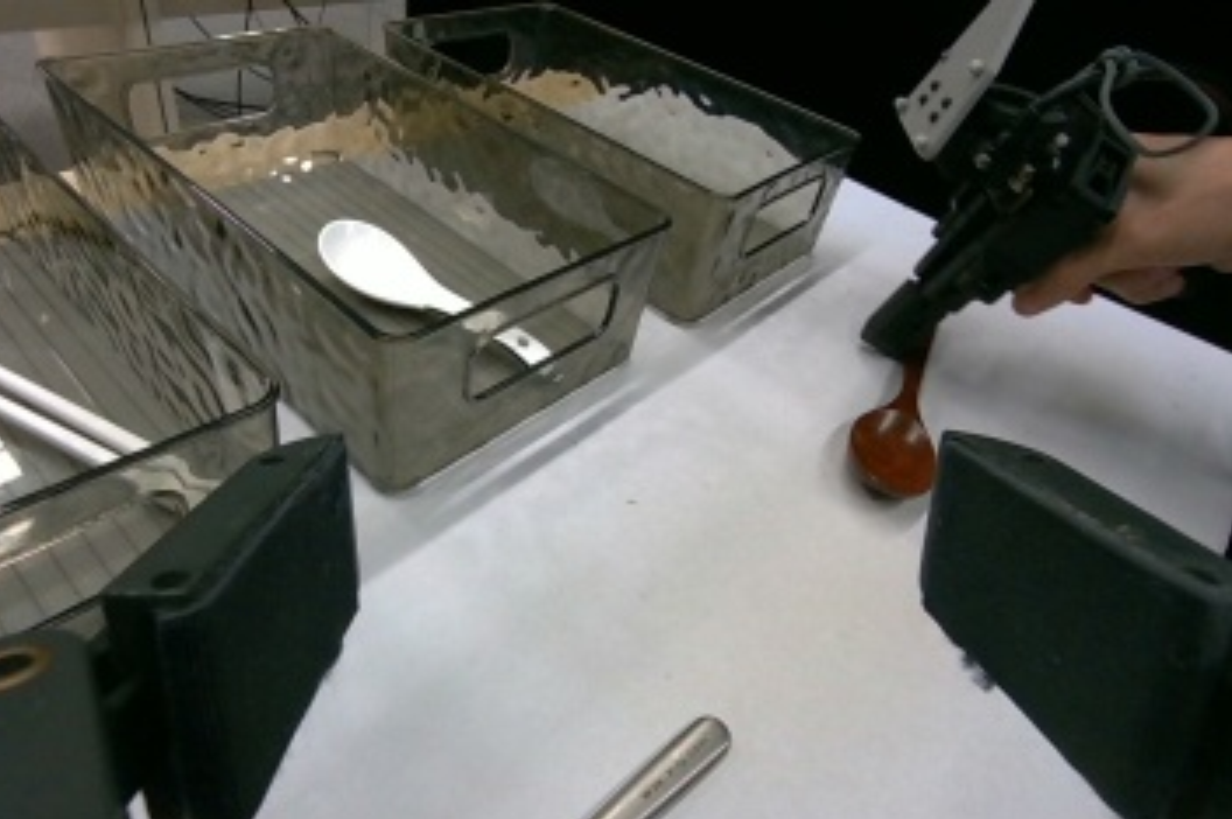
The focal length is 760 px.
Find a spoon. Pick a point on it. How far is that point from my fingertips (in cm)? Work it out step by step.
Where the fingertips would meet: pixel (644, 471), depth ≈ 11.4 cm
Spoon: pixel (894, 453), depth ≈ 33.0 cm
Forward = object depth − fingertip depth = 33.0 − 11.4 = 21.6 cm
Right of the fingertips ≈ 12.7 cm
Down from the fingertips ≈ 0.7 cm
Distance = √(forward² + right² + down²) = √(21.6² + 12.7² + 0.7²) = 25.1 cm
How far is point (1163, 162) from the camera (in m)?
0.328
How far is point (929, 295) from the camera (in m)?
0.381
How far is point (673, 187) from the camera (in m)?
0.369
